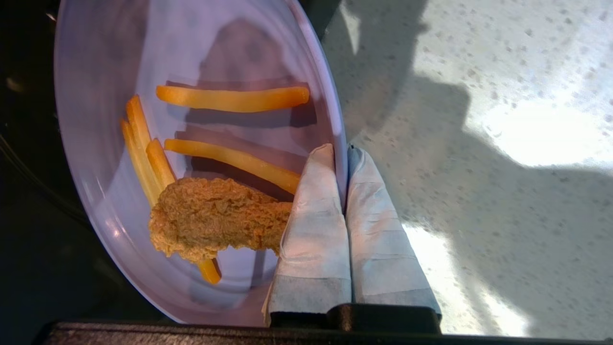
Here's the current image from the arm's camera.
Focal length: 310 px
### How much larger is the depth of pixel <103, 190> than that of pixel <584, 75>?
By about 4.7 cm.

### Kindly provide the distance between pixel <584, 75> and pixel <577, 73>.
0.3 cm

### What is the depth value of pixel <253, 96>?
Maybe 15.9 cm.

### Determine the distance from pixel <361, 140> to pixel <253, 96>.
That's roughly 8.2 cm.

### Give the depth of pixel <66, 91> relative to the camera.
Looks like 18.5 cm.

